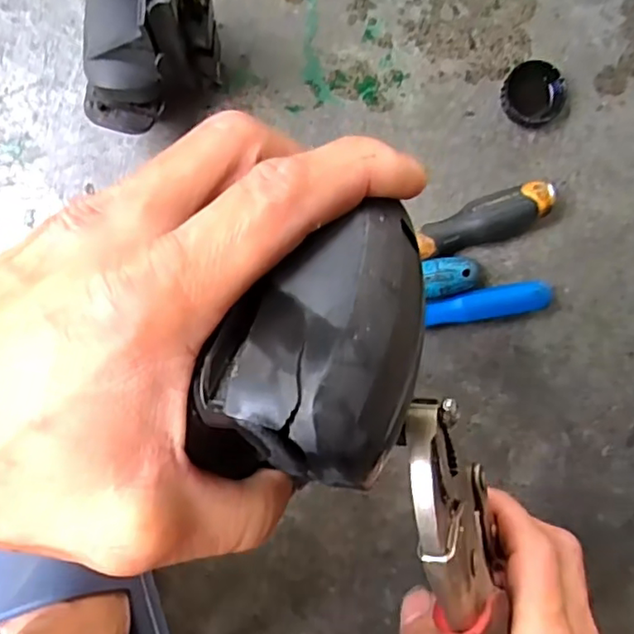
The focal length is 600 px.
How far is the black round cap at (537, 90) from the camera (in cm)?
43.9
